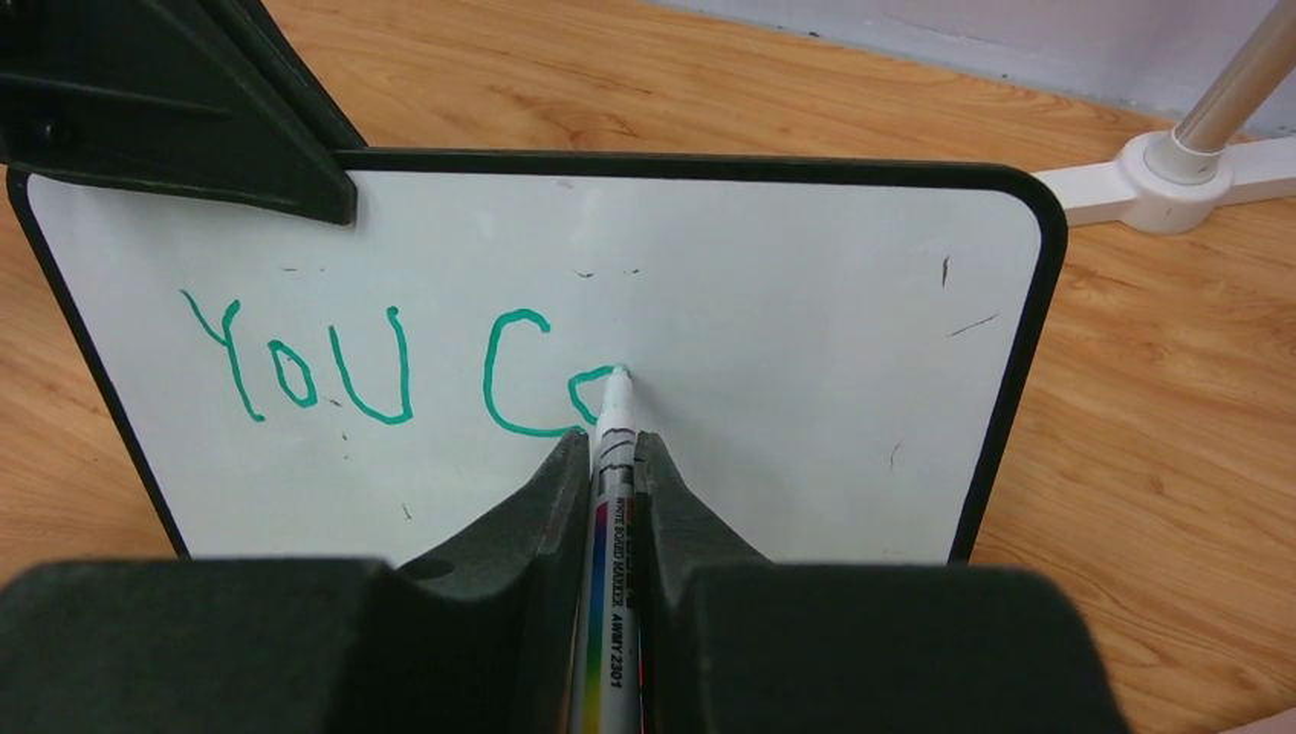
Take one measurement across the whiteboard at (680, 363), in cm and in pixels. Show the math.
Actual span ≈ 29.5 cm
Edges: (87, 350), (1025, 371)
Span in the image = √((1025 − 87)² + (371 − 350)²) = 938 px
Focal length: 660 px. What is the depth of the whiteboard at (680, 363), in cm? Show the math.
Distance = focal length × actual span / span in the image = 660 × 29.5 / 938 = 20.8 cm
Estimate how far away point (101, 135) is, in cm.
16.7
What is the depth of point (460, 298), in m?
0.191
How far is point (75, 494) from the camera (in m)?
0.352
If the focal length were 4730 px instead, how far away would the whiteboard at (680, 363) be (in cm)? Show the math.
Distance = focal length × actual span / span in the image = 4730 × 29.5 / 938 = 148.8 cm
